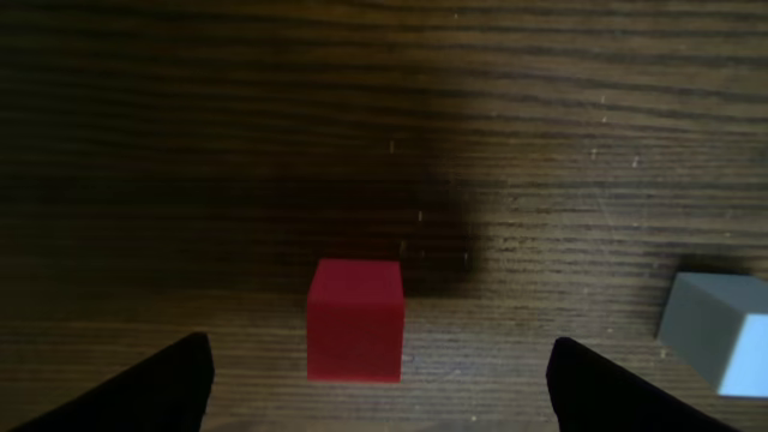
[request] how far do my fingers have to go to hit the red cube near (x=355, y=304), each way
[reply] left 0.6 cm, then up 1.3 cm, then forward 0.6 cm
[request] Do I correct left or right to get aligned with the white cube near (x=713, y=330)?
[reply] right
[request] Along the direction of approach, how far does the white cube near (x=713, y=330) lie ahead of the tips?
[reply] 1.7 cm
